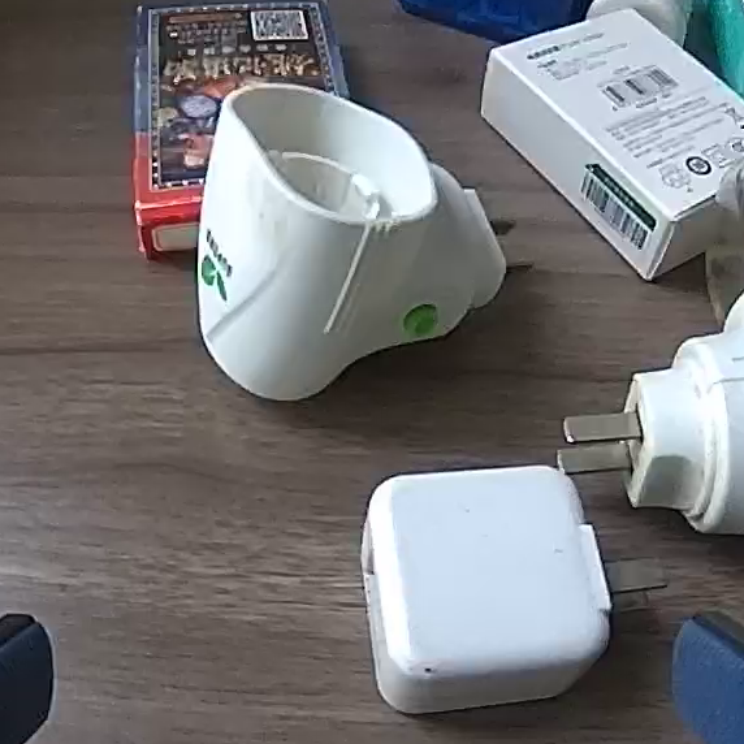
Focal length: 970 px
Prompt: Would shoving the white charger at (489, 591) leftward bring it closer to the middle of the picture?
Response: yes

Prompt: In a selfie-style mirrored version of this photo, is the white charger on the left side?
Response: yes

